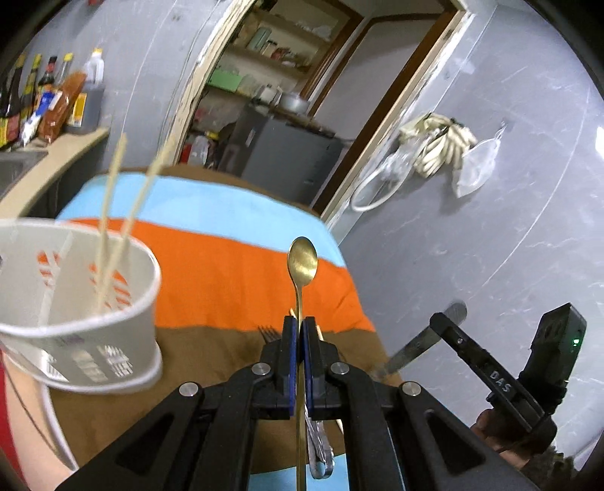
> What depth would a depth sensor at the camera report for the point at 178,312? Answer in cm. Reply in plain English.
Somewhere near 22.3 centimeters.
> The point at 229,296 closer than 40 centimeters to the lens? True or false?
True.
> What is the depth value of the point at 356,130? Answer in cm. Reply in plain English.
Depth: 116.2 centimeters.
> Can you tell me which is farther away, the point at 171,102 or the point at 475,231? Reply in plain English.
Farther: the point at 475,231
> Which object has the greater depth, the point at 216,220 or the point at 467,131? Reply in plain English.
The more distant is the point at 467,131.
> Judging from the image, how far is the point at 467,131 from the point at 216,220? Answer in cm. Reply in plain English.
~83.6 centimeters
